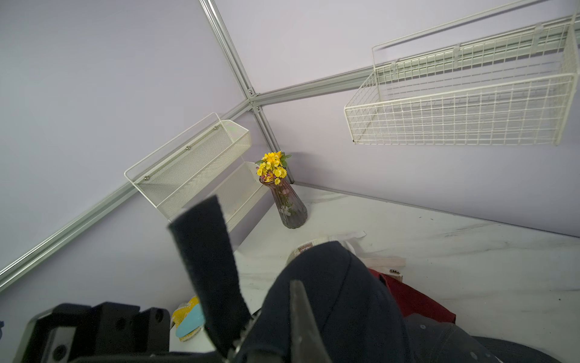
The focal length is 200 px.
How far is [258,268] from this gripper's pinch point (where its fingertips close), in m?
0.636

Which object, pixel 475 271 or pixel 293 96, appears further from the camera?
pixel 293 96

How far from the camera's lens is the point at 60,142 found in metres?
0.469

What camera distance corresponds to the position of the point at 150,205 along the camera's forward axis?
0.605 meters

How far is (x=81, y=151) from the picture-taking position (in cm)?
49.6

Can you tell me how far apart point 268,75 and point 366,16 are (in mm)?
352

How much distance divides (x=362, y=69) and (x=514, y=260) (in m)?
0.505

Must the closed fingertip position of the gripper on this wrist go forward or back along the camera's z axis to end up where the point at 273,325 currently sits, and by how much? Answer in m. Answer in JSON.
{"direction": "back", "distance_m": 0.028}

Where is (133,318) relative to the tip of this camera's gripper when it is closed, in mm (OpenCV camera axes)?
(-99, 34, 34)

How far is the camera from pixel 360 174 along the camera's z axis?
707 mm

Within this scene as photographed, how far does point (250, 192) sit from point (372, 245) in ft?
1.513

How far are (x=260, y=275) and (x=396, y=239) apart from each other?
42.2 cm

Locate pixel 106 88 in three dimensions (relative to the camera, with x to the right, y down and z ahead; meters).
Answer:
(-0.457, -0.208, 0.514)

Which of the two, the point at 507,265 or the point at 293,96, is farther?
the point at 293,96

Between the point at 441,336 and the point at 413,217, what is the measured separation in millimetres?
331

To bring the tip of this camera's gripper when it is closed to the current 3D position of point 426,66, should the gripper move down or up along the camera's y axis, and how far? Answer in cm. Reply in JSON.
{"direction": "up", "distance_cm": 25.0}

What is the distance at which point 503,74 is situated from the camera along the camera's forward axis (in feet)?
1.114

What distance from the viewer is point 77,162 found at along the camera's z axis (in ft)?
1.617

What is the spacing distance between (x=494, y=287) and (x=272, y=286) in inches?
21.50

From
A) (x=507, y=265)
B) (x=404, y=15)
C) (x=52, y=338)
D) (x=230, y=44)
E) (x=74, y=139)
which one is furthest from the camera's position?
(x=230, y=44)

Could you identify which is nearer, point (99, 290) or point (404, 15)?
point (404, 15)

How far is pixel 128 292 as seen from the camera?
596mm

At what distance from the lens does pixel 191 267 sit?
0.077 metres

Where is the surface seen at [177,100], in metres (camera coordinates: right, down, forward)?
(-0.339, -0.221, 0.629)

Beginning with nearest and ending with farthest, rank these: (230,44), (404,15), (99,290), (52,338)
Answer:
(52,338), (404,15), (99,290), (230,44)

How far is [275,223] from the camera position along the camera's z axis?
80.7 centimetres

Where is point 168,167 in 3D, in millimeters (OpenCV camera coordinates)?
(-358, -26, 614)
